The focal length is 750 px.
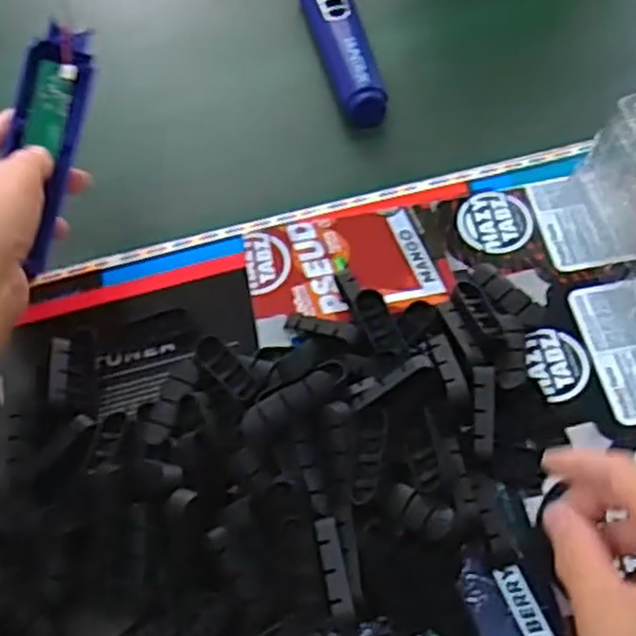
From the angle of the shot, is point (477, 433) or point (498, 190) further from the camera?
point (498, 190)

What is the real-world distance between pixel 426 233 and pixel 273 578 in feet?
0.735

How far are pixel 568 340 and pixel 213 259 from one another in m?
0.209

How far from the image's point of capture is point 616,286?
0.421 meters

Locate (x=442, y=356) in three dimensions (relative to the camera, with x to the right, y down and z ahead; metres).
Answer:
(0.064, 0.020, 0.388)

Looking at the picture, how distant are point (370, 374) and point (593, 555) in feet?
0.453

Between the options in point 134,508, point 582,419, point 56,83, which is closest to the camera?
point 134,508

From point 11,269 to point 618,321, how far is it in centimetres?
31.7

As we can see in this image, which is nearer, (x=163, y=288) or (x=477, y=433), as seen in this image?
(x=477, y=433)

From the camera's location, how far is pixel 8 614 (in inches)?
13.87

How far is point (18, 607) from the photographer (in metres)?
0.353

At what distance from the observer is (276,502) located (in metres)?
0.337

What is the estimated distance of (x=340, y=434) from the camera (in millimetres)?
358

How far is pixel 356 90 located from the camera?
518 millimetres

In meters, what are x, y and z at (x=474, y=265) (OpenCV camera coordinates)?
(0.091, -0.030, 0.440)

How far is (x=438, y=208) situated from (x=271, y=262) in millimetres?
108

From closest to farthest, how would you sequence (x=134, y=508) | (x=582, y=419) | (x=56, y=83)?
(x=134, y=508), (x=582, y=419), (x=56, y=83)

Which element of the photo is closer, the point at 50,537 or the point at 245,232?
the point at 50,537

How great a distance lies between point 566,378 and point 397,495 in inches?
4.90

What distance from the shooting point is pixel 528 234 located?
45.5 cm

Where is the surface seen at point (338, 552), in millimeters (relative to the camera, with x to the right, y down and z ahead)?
(9, 103, 330)

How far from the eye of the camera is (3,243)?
0.343 metres

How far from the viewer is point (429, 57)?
677mm
